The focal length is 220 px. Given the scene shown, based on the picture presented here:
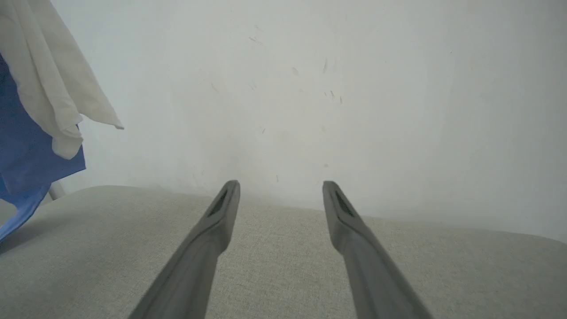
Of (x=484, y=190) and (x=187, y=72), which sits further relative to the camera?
(x=187, y=72)

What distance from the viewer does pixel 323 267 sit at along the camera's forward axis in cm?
27.8

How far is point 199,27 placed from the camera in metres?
0.489

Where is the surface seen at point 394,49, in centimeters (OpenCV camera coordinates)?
(20.8, -20.1, 39.8)

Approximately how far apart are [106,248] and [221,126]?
1.143 feet

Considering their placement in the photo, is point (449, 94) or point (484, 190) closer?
point (449, 94)

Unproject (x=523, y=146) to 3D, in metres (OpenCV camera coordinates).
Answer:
(0.457, -0.022, 0.392)

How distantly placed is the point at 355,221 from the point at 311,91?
42.4cm

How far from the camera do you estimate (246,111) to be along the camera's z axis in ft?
1.742

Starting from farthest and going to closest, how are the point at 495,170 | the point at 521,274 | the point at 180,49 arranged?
the point at 180,49 → the point at 495,170 → the point at 521,274

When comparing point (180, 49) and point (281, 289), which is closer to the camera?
point (281, 289)

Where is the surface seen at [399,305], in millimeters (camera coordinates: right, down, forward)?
(29, 37, 53)

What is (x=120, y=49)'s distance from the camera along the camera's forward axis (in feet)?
1.875

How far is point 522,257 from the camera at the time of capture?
0.295m

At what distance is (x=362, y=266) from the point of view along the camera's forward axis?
0.217ft

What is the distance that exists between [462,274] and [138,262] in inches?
16.63

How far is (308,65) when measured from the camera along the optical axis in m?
0.452

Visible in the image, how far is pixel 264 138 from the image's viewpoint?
54.5 cm

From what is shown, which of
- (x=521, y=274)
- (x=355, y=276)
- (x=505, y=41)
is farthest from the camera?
(x=505, y=41)

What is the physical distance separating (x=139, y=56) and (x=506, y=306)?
0.829 m

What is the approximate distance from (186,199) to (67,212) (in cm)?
23.8

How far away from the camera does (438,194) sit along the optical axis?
1.554 ft

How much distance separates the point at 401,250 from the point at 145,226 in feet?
1.345
